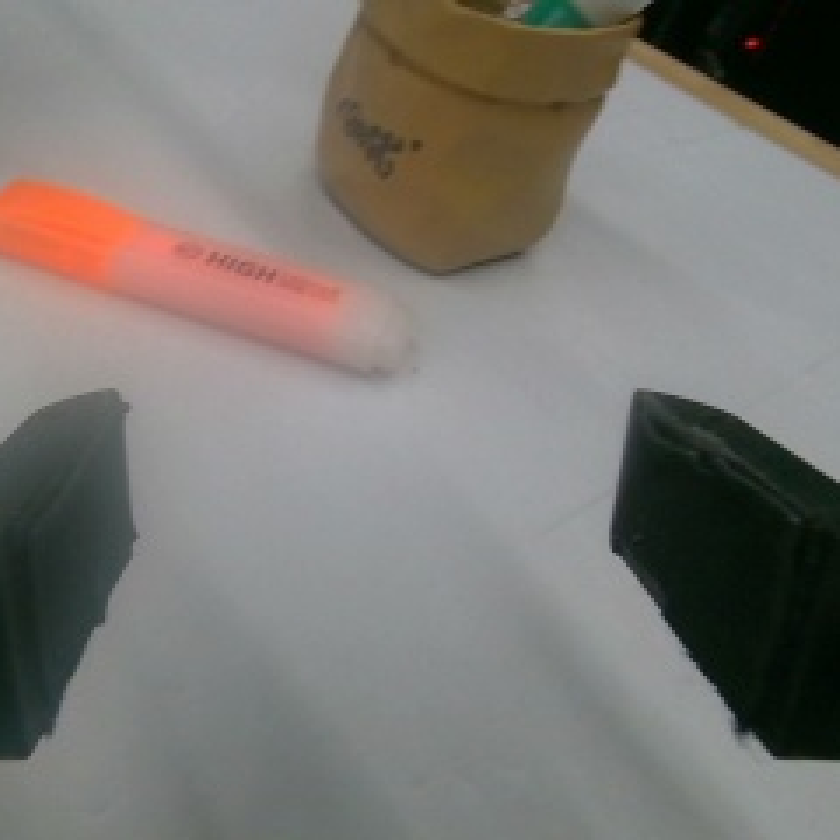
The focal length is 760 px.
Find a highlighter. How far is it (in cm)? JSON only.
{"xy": [43, 222], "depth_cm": 20.4}
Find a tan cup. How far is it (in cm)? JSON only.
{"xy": [467, 92], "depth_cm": 19.9}
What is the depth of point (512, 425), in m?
0.199
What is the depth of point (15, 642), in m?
0.068
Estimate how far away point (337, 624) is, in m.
0.151
